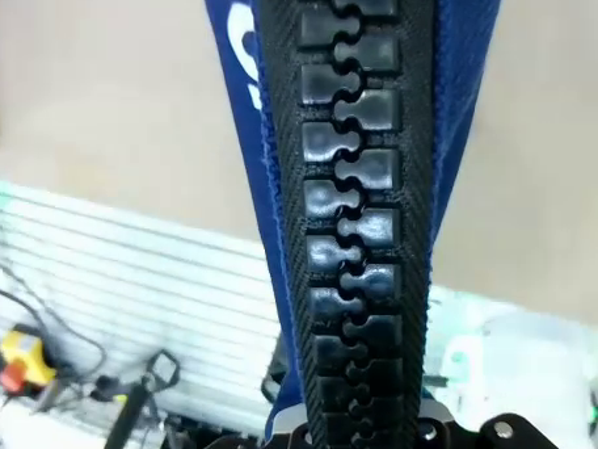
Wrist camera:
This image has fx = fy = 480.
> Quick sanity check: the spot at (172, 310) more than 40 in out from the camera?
no
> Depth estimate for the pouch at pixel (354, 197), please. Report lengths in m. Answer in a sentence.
Relative to the camera, the pouch at pixel (354, 197) sits at a depth of 0.064 m.
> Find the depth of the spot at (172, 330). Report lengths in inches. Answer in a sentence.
Seen from the camera, the spot at (172, 330) lies at a depth of 24.1 in.
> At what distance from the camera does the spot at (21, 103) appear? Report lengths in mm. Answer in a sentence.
From where the picture was taken, the spot at (21, 103) is about 282 mm away.
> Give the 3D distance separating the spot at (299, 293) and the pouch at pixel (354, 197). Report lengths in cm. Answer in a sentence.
The 3D distance between the spot at (299, 293) and the pouch at pixel (354, 197) comes to 1.7 cm.
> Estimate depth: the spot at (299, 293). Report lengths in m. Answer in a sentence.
Seen from the camera, the spot at (299, 293) lies at a depth of 0.070 m.
